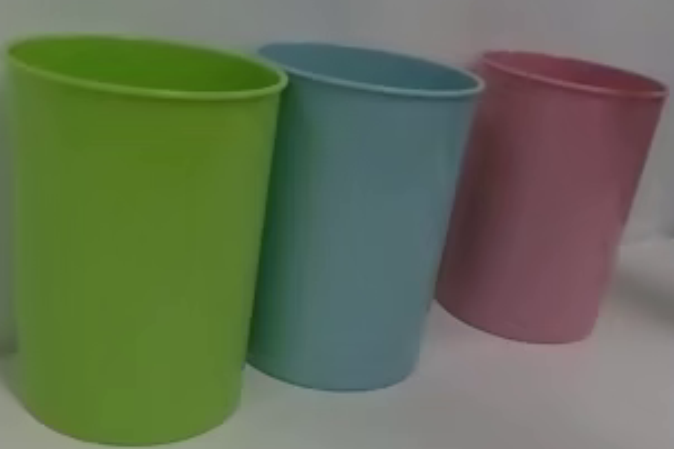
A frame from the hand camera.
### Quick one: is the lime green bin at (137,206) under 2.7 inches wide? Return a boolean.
False

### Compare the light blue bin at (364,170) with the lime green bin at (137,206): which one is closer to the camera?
The lime green bin.

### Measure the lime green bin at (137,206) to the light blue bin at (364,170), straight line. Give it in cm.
14.6 centimetres.

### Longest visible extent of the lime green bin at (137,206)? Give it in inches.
9.9 inches.

